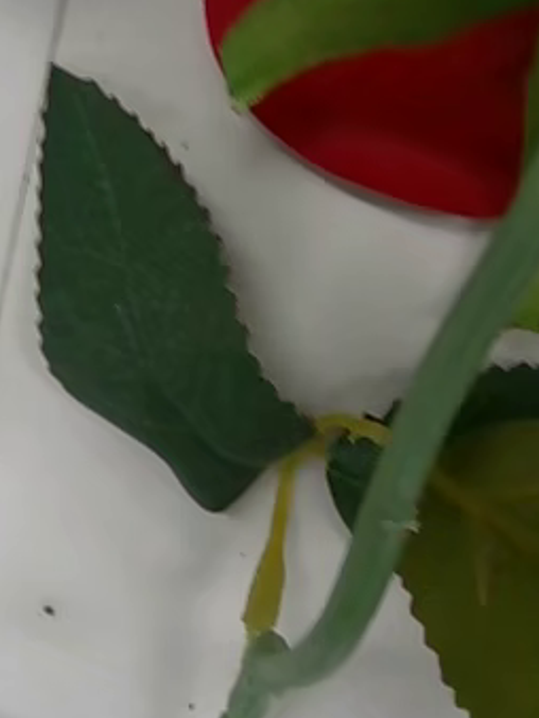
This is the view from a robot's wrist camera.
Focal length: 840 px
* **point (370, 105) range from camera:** 90 mm.
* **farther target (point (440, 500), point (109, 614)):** Point (109, 614).
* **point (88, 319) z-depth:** 100 mm.
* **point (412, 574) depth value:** 99 mm.
